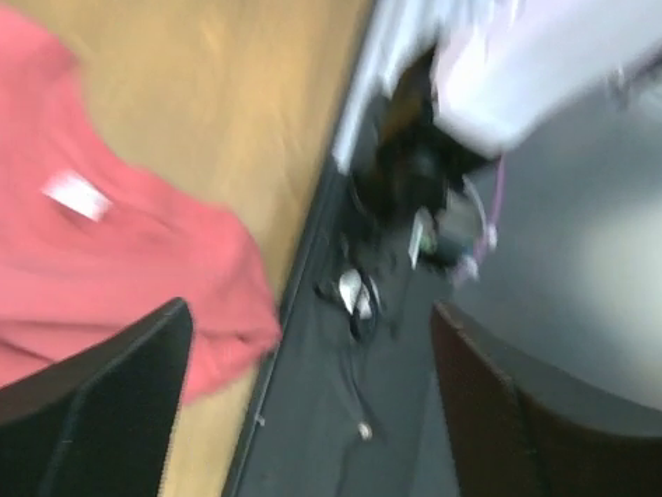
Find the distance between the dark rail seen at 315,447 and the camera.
It's about 37.5 centimeters away.
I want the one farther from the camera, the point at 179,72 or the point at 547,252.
That would be the point at 547,252.
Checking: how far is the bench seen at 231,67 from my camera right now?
Roughly 43.5 centimeters.
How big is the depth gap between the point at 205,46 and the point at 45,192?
7.9 centimeters behind.
